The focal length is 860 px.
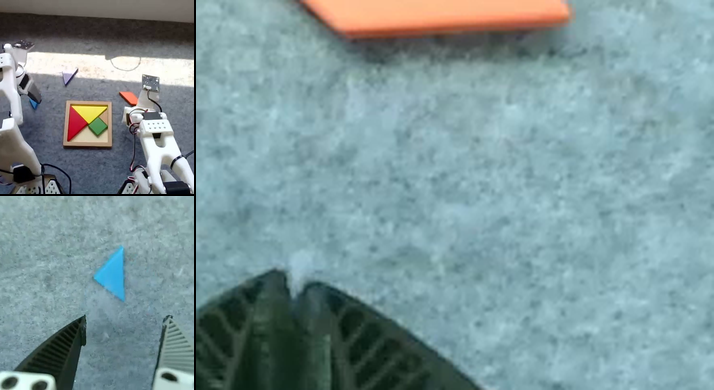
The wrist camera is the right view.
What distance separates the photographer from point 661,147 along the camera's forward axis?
0.460 ft

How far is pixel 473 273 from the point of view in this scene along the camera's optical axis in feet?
0.46

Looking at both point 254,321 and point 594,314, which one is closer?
point 254,321

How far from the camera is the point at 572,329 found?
0.14 m

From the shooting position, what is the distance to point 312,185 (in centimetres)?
13.9

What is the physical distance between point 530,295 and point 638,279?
17 millimetres

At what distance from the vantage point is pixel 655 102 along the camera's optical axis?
0.14 m

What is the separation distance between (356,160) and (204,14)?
0.114 ft

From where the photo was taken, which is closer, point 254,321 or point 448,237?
point 254,321

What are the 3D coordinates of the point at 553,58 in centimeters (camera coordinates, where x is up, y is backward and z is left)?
(2.2, -13.9, -1.6)

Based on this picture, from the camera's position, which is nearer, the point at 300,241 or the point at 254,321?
the point at 254,321

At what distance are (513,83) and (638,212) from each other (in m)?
0.03

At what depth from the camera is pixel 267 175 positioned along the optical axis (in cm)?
13.9

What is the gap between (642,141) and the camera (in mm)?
140

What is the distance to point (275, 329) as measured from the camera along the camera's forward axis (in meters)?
0.11

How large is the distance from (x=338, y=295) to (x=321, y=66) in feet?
0.13

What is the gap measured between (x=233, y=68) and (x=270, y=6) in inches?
0.46

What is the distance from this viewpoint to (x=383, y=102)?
13.8 cm

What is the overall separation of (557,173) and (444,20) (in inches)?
1.22

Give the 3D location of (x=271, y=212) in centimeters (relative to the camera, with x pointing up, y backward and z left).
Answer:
(-0.3, -14.0, 3.0)

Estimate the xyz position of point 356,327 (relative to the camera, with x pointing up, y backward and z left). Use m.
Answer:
(-0.018, -0.118, 0.013)
